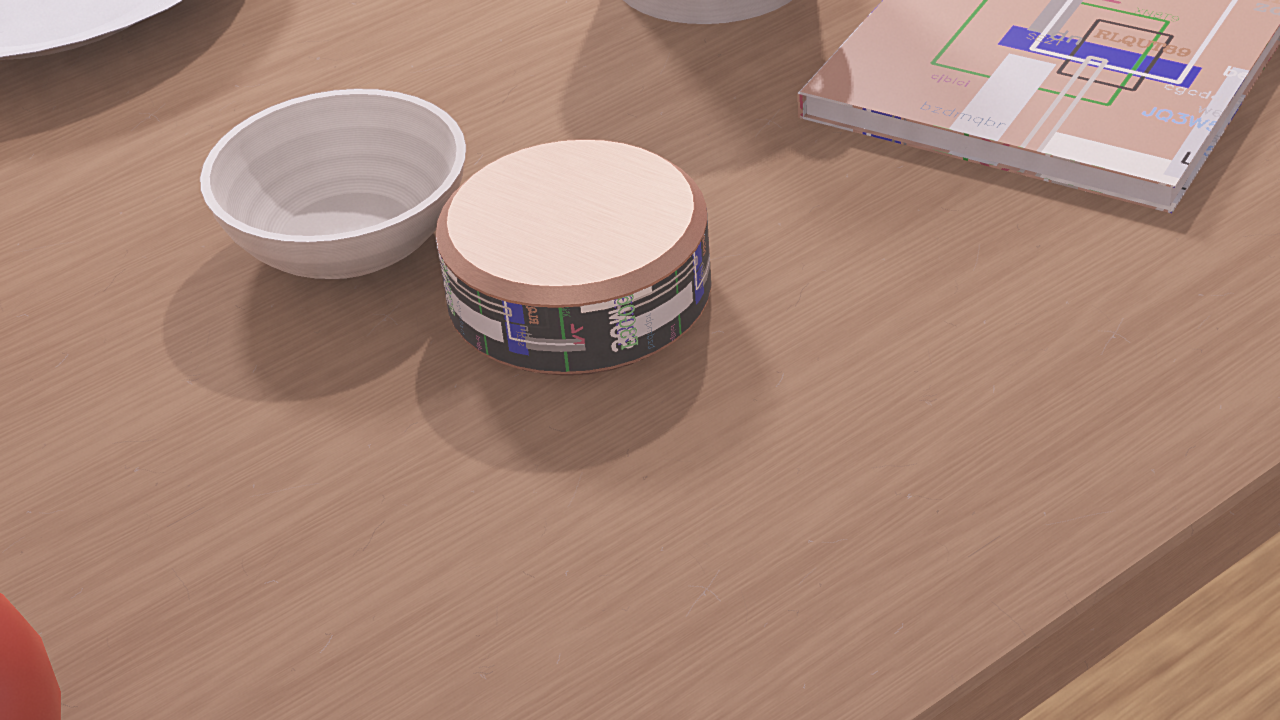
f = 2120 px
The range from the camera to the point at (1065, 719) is 139.6 centimeters.
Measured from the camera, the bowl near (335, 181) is 72.9 centimeters away.
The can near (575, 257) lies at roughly 64.0 centimeters from the camera.
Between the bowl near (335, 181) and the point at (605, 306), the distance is 14.4 centimeters.
